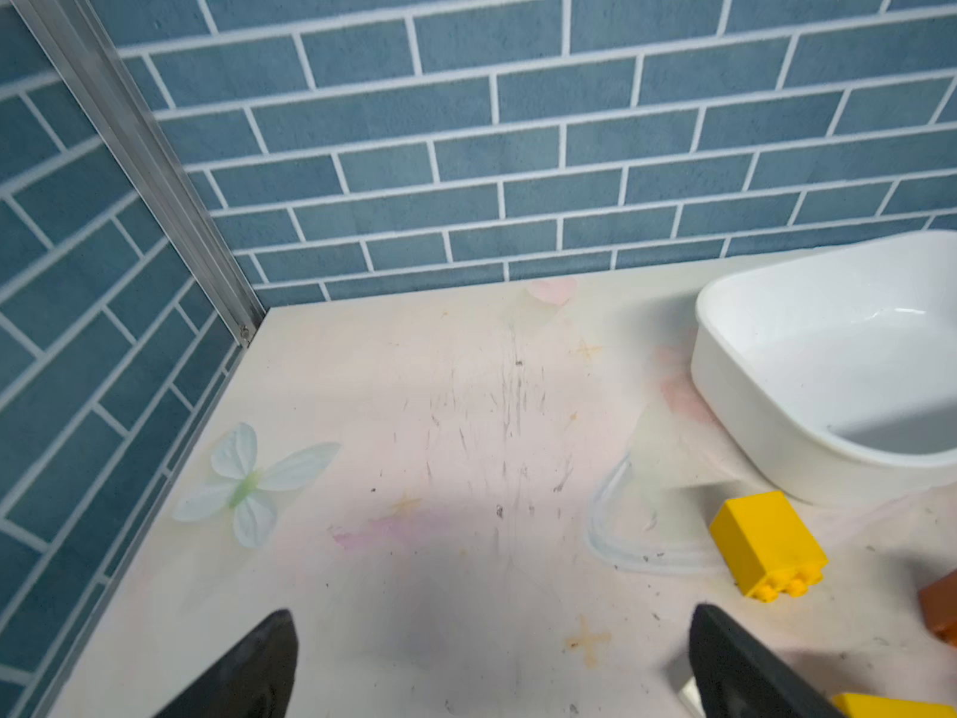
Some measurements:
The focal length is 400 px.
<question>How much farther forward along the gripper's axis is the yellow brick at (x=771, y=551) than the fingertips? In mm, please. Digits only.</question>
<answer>85</answer>
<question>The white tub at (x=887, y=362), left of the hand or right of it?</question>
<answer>right</answer>
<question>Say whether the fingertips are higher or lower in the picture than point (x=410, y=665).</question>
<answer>higher</answer>
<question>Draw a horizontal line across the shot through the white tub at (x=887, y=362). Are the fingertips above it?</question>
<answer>no</answer>
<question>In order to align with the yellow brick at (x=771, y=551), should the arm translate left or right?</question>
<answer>right</answer>
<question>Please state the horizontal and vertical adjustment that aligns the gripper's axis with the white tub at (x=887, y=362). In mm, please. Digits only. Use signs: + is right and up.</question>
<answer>[309, -32]</answer>
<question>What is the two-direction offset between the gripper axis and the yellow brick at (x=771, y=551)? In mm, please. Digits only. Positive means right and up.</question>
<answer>[143, -70]</answer>
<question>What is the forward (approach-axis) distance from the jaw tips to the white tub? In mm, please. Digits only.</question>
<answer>222</answer>
